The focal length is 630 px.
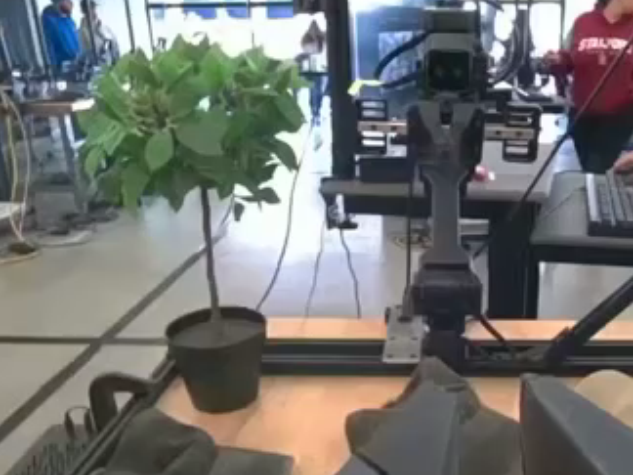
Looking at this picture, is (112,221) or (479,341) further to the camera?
(112,221)

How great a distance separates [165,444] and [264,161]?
30.2 cm

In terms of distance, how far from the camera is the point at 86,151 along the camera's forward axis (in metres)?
0.632

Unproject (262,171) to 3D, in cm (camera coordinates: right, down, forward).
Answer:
(-5.2, -6.8, 68.1)

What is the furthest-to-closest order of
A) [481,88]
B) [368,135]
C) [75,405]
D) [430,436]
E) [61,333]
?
[61,333], [75,405], [368,135], [481,88], [430,436]

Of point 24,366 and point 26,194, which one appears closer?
point 24,366

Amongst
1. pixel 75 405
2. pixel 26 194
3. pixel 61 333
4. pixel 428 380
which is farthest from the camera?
pixel 26 194

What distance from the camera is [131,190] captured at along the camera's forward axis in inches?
25.34

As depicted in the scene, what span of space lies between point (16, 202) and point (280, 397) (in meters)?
4.288

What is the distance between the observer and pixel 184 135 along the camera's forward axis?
2.006 feet

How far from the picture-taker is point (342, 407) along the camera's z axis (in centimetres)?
76.4

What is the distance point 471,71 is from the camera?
61.2 centimetres

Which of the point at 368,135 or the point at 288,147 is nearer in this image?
the point at 288,147

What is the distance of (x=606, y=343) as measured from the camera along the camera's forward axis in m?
0.818

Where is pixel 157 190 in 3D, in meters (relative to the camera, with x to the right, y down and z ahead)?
(-0.146, -0.043, 0.636)

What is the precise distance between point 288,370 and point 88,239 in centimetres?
384.0

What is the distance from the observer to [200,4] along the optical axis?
4847 mm

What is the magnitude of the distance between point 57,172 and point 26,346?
230.8 cm

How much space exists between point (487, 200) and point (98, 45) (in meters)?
4.425

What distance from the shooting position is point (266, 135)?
66.4 centimetres

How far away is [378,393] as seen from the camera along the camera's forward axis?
78.6cm

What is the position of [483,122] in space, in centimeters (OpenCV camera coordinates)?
(16.3, -11.2, 60.7)

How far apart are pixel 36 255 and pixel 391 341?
12.417ft
